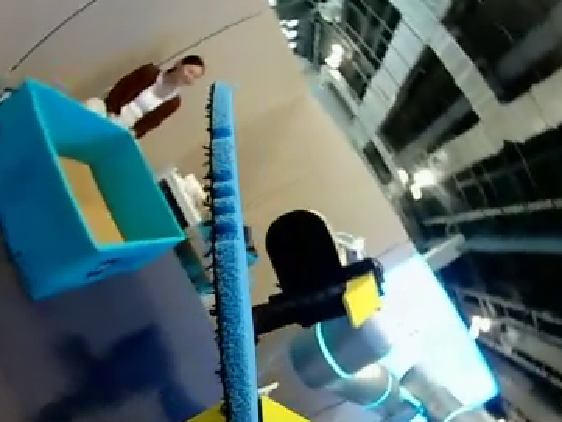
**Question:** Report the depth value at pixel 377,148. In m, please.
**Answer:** 6.820 m.

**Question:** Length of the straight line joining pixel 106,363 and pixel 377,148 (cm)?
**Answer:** 700.5 cm.

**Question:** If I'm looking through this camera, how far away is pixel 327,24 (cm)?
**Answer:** 603.6 cm.

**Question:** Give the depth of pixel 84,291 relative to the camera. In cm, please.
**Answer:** 46.3 cm.

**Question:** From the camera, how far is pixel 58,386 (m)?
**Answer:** 0.296 m.

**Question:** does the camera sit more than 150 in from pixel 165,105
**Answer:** No.

